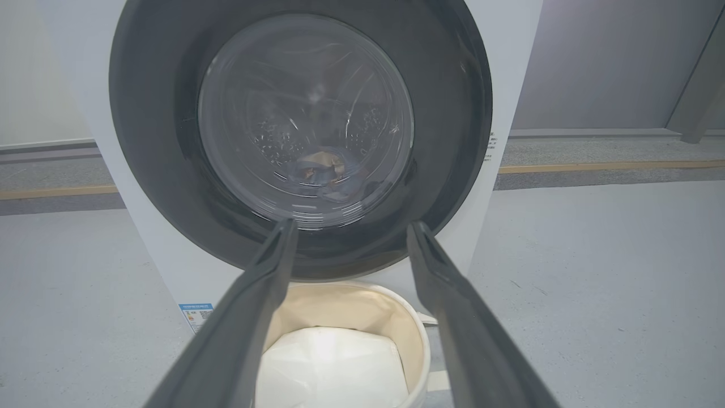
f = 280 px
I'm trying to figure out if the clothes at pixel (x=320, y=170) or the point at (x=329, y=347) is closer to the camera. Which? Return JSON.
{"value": "clothes at pixel (x=320, y=170)"}

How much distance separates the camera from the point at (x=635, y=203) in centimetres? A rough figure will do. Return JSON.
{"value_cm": 114}

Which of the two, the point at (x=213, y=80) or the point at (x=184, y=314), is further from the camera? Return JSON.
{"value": "point at (x=184, y=314)"}

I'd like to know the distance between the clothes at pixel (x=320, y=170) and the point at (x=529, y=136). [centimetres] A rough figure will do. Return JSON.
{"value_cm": 145}

